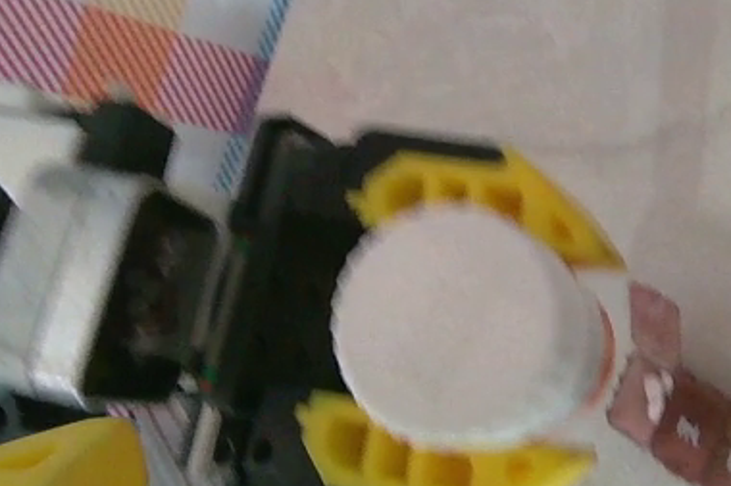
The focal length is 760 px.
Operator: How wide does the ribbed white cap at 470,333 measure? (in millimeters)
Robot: For the ribbed white cap at 470,333, the width is 46 millimeters.
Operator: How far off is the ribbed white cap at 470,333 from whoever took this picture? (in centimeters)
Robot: The range from the camera to the ribbed white cap at 470,333 is 12.6 centimeters.
